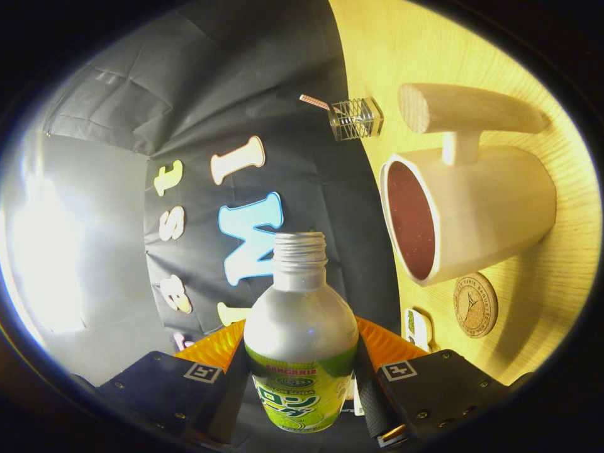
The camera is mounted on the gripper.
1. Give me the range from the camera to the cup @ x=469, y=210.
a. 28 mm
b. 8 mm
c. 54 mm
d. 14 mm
c.
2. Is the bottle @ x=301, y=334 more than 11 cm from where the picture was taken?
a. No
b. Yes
a.
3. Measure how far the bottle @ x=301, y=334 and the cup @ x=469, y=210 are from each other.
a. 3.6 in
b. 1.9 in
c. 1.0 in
a.
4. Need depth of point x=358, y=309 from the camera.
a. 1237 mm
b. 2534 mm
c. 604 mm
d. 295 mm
c.
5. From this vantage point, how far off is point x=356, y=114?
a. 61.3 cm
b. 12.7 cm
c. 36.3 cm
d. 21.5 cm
c.
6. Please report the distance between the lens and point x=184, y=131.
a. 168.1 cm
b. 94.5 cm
b.
